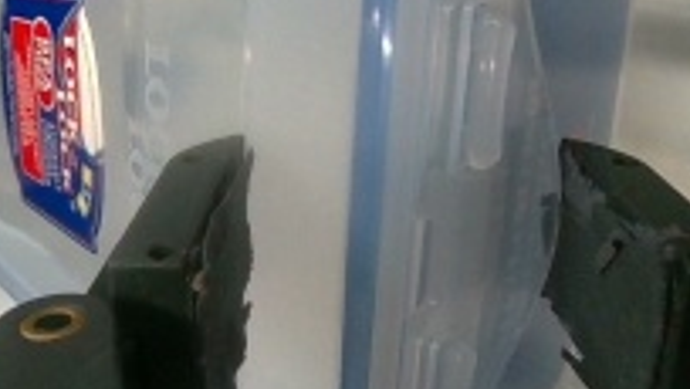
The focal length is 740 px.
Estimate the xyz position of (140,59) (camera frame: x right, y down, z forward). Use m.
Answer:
(-0.043, -0.029, 0.153)

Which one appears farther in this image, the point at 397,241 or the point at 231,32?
the point at 231,32

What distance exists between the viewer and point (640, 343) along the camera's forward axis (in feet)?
0.260

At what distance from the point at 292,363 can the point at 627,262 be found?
51 millimetres

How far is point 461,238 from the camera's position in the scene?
0.092 meters

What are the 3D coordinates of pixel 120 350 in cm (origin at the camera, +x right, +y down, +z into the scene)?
(-2.2, 1.5, 7.1)

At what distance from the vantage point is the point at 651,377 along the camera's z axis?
7.7 centimetres

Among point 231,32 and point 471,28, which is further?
point 231,32

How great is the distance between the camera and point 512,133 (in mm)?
91

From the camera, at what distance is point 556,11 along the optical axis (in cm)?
11.9

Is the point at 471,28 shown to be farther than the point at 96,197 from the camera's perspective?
No

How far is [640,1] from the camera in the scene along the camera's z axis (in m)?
0.198

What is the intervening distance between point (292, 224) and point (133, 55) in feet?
0.249

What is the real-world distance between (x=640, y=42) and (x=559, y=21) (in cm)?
8.2

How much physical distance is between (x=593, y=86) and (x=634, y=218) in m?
0.067

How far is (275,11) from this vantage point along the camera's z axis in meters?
0.096

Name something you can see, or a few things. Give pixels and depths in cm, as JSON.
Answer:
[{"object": "red-and-blue label", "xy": [55, 113], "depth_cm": 19.0}]

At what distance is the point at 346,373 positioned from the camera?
0.096 m
